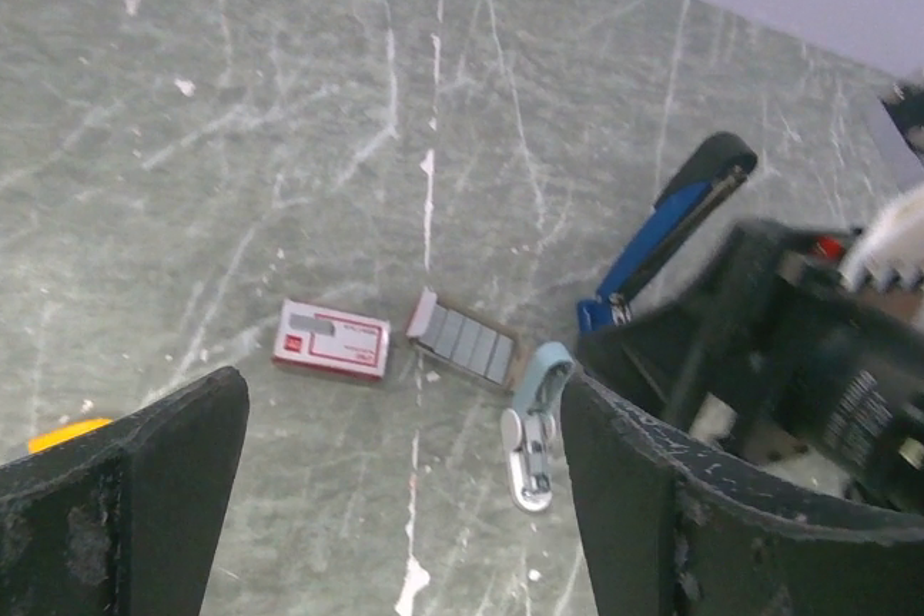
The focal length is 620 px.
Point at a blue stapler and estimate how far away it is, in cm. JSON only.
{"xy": [715, 171], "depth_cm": 35.6}
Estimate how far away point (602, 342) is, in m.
0.290
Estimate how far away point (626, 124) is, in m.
0.553
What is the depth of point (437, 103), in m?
0.489
